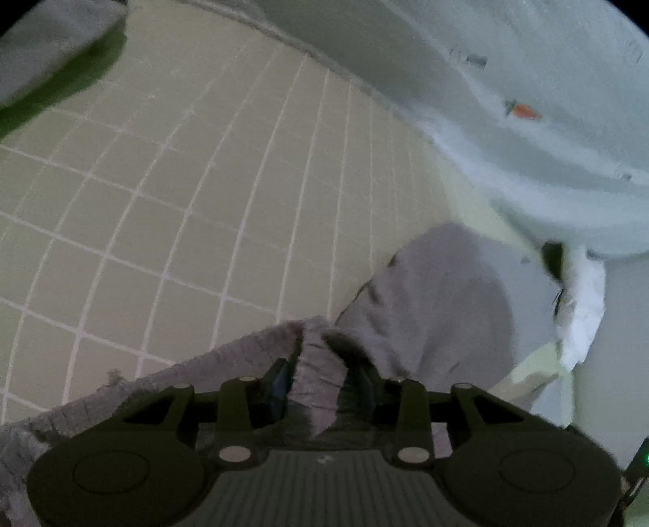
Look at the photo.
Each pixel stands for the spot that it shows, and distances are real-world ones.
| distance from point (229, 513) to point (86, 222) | 17.3 cm |
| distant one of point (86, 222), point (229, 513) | point (86, 222) |
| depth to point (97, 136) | 14.5 cm |
